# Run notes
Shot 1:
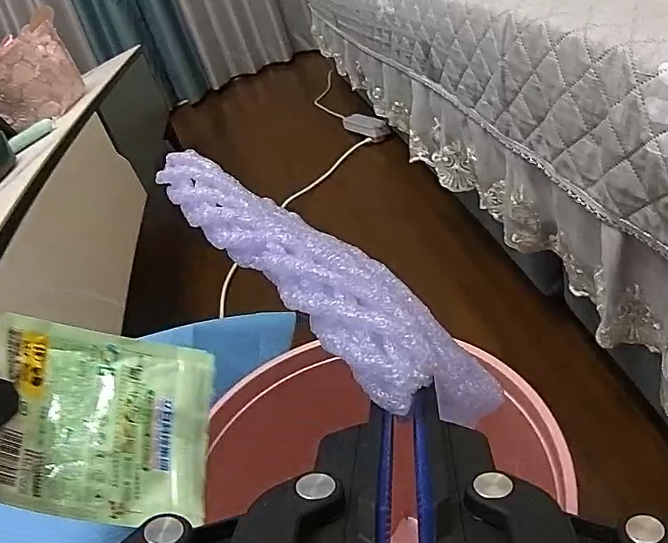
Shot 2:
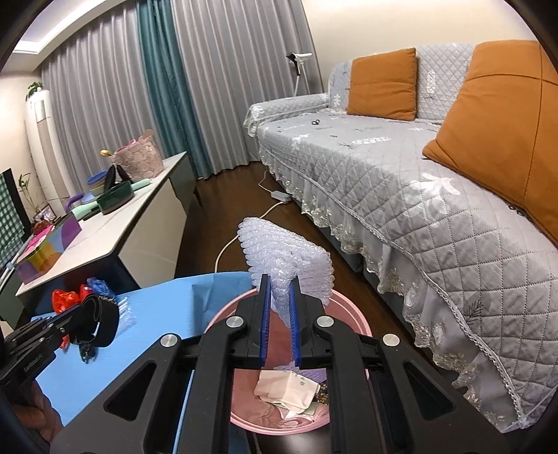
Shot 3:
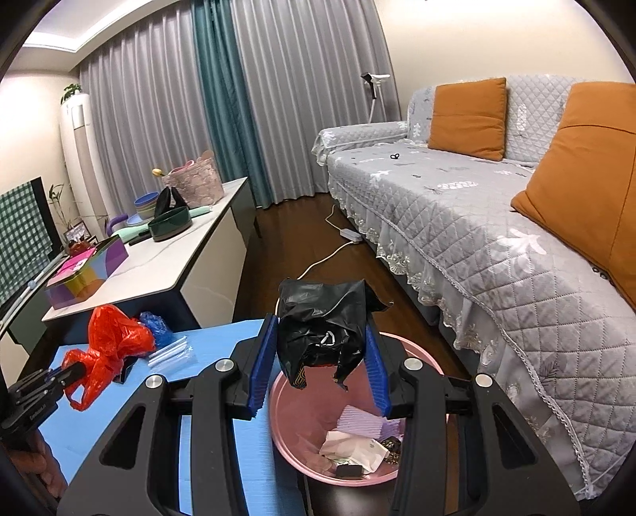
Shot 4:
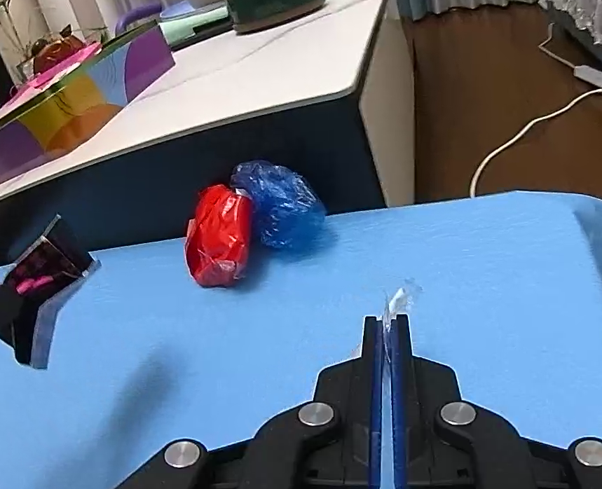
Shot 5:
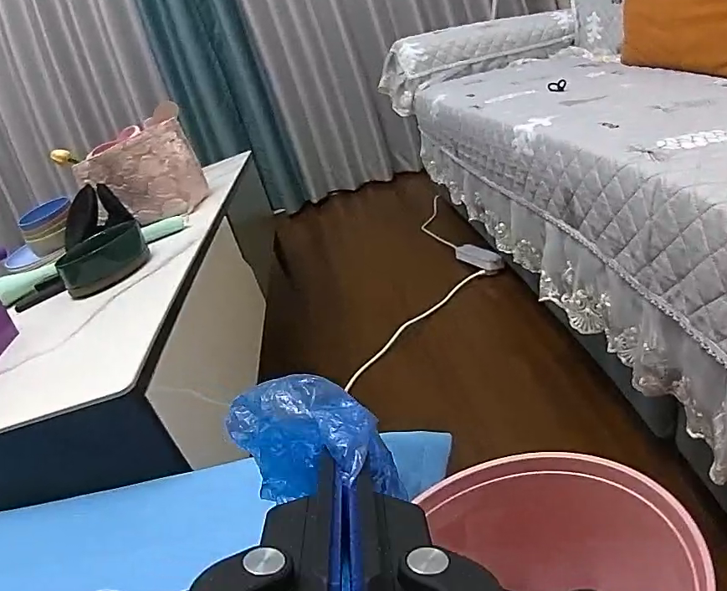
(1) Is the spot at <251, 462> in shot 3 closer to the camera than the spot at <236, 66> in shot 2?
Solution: Yes.
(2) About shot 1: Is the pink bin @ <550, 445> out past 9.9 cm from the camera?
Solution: Yes.
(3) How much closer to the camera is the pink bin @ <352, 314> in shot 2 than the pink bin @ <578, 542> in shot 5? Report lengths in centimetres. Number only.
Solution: 9
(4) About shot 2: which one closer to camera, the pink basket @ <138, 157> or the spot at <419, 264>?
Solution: spot at <419, 264>
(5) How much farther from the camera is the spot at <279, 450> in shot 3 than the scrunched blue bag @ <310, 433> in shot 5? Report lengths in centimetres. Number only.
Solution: 10
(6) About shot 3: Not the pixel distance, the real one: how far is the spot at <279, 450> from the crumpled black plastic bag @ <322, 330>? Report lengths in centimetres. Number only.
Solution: 23
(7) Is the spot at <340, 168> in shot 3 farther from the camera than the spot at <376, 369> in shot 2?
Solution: Yes.
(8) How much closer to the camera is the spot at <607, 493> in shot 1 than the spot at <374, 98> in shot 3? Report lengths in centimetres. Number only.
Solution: 128
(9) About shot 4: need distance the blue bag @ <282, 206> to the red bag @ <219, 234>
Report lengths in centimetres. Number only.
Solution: 5
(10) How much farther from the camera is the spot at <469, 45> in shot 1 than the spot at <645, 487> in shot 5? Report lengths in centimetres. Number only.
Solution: 14
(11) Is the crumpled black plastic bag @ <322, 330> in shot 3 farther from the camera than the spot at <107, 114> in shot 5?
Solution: No.
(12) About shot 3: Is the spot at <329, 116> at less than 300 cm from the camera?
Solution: Yes.
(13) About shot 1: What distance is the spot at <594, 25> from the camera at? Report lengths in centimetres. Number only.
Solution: 29
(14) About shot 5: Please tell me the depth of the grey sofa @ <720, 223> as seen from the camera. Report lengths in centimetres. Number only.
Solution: 37
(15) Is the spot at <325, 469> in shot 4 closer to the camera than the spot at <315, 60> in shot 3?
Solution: Yes.
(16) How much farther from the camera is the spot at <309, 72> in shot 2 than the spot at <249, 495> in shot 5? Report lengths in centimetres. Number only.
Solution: 135
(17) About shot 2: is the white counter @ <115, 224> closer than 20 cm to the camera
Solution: No.
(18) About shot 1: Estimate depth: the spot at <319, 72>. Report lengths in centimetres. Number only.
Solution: 176
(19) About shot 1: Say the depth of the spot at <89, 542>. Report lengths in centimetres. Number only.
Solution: 24
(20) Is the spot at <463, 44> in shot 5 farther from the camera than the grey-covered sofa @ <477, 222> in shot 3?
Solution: Yes.
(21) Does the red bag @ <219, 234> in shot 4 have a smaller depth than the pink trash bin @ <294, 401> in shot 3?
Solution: Yes.
